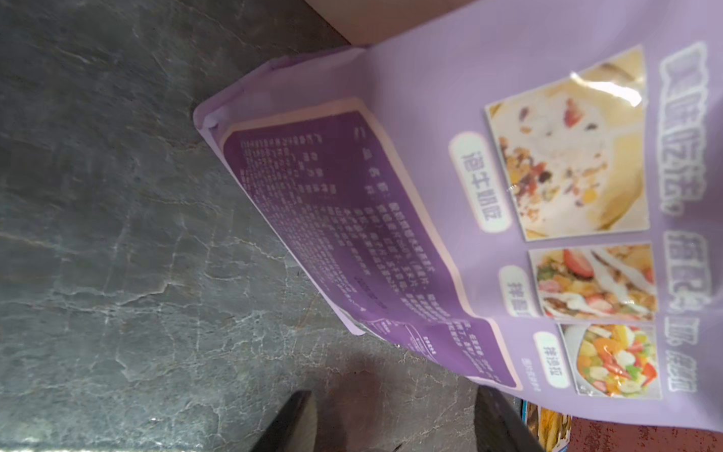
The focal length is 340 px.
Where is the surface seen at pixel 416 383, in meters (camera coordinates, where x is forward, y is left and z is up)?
(0.298, -0.049, -0.128)

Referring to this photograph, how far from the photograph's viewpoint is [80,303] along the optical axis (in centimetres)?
15.0

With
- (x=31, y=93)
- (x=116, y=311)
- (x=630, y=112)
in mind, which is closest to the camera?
(x=630, y=112)

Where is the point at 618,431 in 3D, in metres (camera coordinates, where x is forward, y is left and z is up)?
(0.599, -0.478, -0.356)

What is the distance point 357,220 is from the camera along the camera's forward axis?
0.362 ft

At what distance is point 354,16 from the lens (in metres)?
0.189

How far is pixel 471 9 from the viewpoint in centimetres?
5.9

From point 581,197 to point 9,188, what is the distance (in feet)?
0.602

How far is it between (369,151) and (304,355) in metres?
0.167

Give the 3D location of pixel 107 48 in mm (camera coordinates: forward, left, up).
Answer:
(144, 100, 66)

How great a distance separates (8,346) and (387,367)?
209 mm

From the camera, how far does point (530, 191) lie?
74 millimetres

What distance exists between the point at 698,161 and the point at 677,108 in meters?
0.011

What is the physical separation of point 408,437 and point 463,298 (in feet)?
0.807

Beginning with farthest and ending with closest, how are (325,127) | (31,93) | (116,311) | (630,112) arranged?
1. (116,311)
2. (31,93)
3. (325,127)
4. (630,112)

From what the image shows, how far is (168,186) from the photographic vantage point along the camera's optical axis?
0.164m

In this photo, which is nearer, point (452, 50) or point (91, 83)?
point (452, 50)

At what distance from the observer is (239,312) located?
0.192m

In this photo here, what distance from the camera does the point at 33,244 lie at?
5.51 inches

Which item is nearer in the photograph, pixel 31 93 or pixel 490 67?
pixel 490 67

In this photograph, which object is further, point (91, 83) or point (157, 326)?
point (157, 326)

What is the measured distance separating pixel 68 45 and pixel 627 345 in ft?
0.691

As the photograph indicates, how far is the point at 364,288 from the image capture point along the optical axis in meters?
0.134
